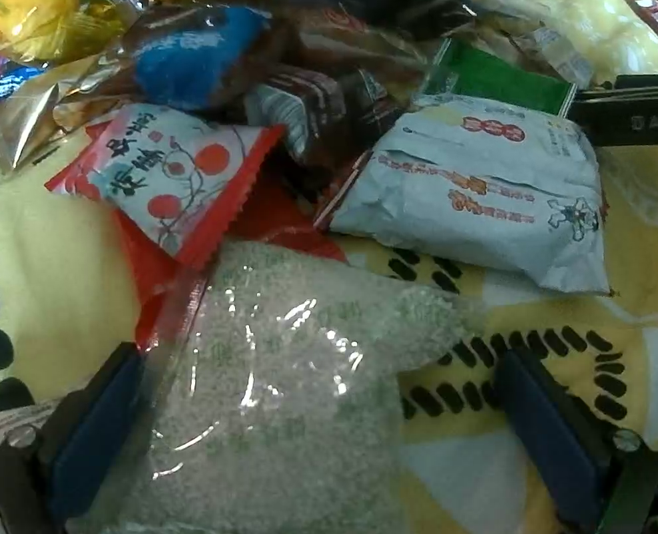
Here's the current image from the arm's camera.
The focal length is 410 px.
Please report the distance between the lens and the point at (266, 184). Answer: 0.123 meters
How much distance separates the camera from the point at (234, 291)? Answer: 0.106 meters
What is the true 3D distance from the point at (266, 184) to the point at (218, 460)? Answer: 0.080 meters
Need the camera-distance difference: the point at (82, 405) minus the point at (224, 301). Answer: -0.031 meters
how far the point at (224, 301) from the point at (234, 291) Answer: 0.004 meters
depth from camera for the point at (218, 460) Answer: 0.085 meters
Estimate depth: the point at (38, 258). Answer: 0.117 meters
